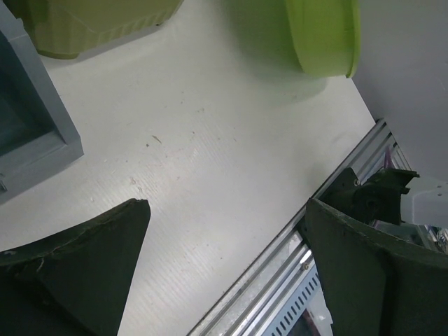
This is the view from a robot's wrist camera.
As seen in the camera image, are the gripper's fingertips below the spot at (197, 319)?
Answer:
No.
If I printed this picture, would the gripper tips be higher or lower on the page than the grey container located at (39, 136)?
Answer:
In the picture, the gripper tips appear lower than the grey container located at (39, 136).
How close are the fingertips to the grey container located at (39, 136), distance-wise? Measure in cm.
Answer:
About 19 centimeters from the grey container located at (39, 136).
